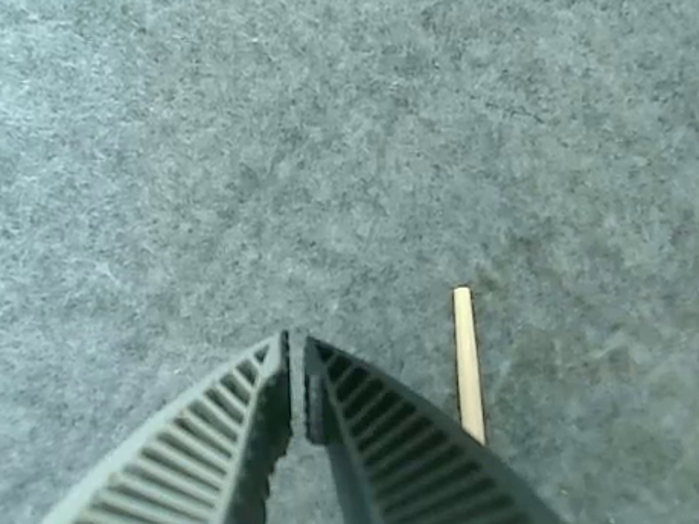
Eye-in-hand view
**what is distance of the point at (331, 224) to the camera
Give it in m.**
In camera coordinates, the point at (331, 224) has a depth of 0.189 metres.

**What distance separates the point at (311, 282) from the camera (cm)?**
From where the picture was taken, the point at (311, 282) is about 18.5 centimetres away.

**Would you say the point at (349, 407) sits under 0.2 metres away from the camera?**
yes

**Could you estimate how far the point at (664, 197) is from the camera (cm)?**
The camera is separated from the point at (664, 197) by 21.7 centimetres.

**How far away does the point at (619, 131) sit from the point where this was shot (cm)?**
Looking through the camera, the point at (619, 131) is about 21.7 centimetres away.

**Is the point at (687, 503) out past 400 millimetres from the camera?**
no

